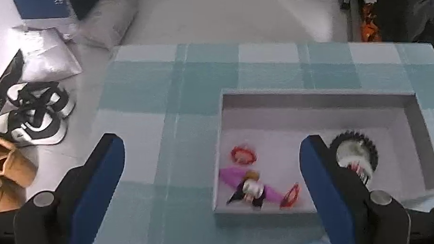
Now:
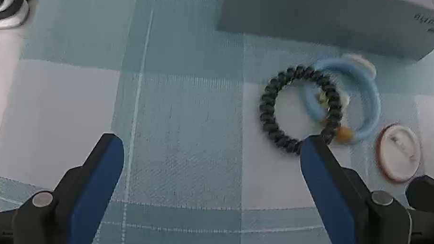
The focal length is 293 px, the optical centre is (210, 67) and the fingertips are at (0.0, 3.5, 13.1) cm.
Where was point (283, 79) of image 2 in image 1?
out of view
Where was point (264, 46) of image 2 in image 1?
[254, 237]
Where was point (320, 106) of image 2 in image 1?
out of view
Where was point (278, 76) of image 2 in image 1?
out of view
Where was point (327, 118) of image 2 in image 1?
out of view
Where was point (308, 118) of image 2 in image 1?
out of view
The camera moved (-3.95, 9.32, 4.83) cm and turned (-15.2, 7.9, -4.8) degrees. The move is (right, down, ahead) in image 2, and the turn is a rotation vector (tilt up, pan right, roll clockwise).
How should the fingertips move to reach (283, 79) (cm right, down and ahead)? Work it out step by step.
Match in image 1: out of view, so can't triangulate
Depth by eye: about 16.9 cm
Right of the camera = (x - centre x) * depth / focal length = (283 - 210) * 16.9 / 293 = 4.2 cm
Down from the camera = (y - centre y) * depth / focal length = (79 - 67) * 16.9 / 293 = 0.7 cm
Offset = (right, down, depth) - fingertips = (4.2, 0.7, 16.9) - (0.0, 3.5, 13.1) = (4.2, -2.8, 3.8) cm
Between the fingers? no
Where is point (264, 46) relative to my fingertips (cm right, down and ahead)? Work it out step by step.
Match in image 1: (254, 237)
Lens distortion: too large to triangulate
Depth by eye: about 18.9 cm
Right of the camera = (x - centre x) * depth / focal length = (264 - 210) * 18.9 / 293 = 3.5 cm
Down from the camera = (y - centre y) * depth / focal length = (46 - 67) * 18.9 / 293 = -1.4 cm
Offset = (right, down, depth) - fingertips = (3.5, -1.4, 18.9) - (0.0, 3.5, 13.1) = (3.5, -4.9, 5.8) cm
Between the fingers? no
